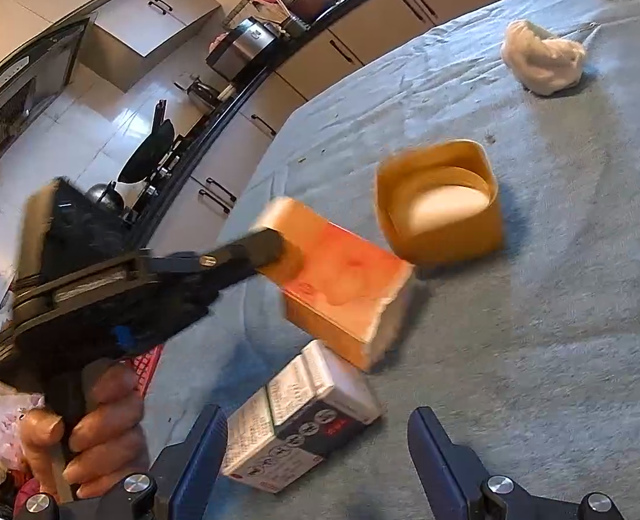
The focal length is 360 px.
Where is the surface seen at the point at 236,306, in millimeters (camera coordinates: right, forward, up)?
(-78, 330, -42)

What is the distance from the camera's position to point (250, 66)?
4.972ft

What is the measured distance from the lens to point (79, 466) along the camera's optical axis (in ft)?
0.44

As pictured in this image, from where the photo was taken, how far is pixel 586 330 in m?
0.11

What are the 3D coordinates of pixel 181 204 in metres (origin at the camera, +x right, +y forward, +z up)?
(-0.442, 1.101, 0.189)

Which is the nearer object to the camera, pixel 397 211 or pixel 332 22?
pixel 397 211

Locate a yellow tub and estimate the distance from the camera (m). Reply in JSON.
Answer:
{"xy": [441, 206], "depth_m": 0.176}

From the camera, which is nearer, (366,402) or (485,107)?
(366,402)

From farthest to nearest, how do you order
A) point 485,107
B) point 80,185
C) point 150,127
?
point 150,127, point 80,185, point 485,107

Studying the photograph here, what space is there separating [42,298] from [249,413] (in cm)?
11.8

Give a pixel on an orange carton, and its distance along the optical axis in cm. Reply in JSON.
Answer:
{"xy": [352, 300], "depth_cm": 17.5}

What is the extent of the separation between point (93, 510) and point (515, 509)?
9.8 cm

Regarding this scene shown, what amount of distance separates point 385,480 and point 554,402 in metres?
0.08

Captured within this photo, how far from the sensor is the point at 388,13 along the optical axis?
1.15 metres

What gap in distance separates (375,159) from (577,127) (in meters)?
0.18

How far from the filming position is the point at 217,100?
1718 millimetres

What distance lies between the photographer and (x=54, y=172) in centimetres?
124.8

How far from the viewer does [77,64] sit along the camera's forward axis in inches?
51.95

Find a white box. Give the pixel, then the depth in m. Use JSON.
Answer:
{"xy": [305, 418], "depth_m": 0.143}

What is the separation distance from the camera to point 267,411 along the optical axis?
157 mm
